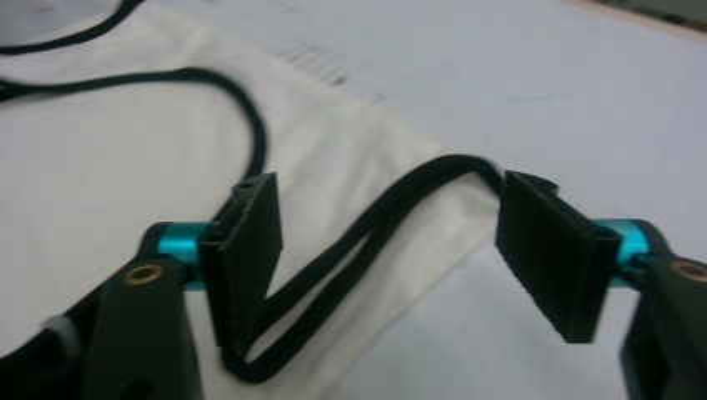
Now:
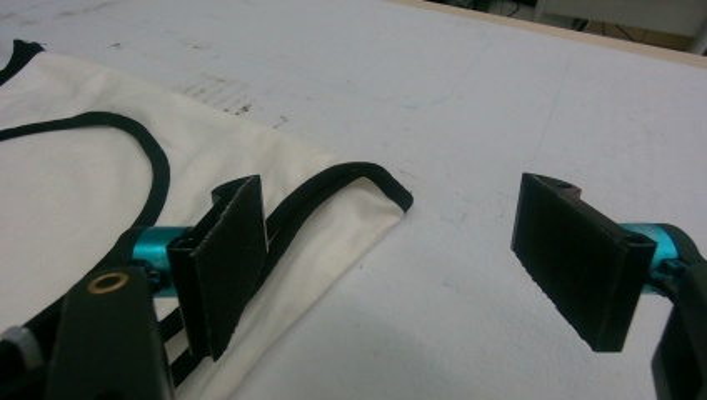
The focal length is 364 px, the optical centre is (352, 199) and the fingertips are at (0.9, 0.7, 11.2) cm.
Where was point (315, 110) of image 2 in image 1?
[415, 92]
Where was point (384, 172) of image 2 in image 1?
[493, 169]
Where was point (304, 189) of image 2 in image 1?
[413, 176]
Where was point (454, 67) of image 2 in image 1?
[562, 61]
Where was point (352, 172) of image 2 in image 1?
[462, 165]
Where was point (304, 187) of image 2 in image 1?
[413, 174]
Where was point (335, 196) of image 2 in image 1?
[443, 188]
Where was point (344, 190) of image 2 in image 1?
[452, 184]
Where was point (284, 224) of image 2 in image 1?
[390, 211]
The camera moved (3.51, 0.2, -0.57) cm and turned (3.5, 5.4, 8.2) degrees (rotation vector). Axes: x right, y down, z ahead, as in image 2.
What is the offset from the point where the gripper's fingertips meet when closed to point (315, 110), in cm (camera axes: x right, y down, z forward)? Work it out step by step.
Same point in image 1: (415, 92)
Lens distortion: small
Without the rotation = (415, 92) rotated by (-3.5, -5.4, -8.2) degrees = (366, 111)
Shift in x = 366 - 315 = 51 px
Pixels from centre = 366 - 352 = 14 px
Depth = (focal length · move right - pixels from centre · move ahead) / shift = (364 · 3.51 - 14 · (-0.57)) / 51 = (1277.64 - (-7.98)) / 51 = 1285.62 / 51 = 25.2 cm
Right of the camera = (x - centre x) · depth / focal length = (315 - 352) · 25.2 / 364 = -2.6 cm
Down from the camera = (y - centre y) · depth / focal length = (110 - 199) · 25.2 / 364 = -6.2 cm
Offset = (right, down, depth) - fingertips = (-2.6, -6.2, 25.2) - (0.9, 0.7, 11.2) = (-3.5, -6.9, 14.0) cm
Between the fingers? no
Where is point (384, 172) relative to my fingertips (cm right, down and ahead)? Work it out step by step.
Same point in image 1: (493, 169)
Lens distortion: small
Without the rotation = (493, 169) rotated by (-3.5, -5.4, -8.2) degrees = (450, 175)
Shift in x = 450 - 384 = 66 px
Pixels from centre = 450 - 352 = 98 px
Depth = (focal length · move right - pixels from centre · move ahead) / shift = (364 · 3.51 - 98 · (-0.57)) / 66 = (1277.64 - (-55.86)) / 66 = 1333.5 / 66 = 20.2 cm
Right of the camera = (x - centre x) · depth / focal length = (384 - 352) · 20.2 / 364 = 1.8 cm
Down from the camera = (y - centre y) · depth / focal length = (172 - 199) · 20.2 / 364 = -1.5 cm
Offset = (right, down, depth) - fingertips = (1.8, -1.5, 20.2) - (0.9, 0.7, 11.2) = (0.9, -2.2, 9.0) cm
Between the fingers? no
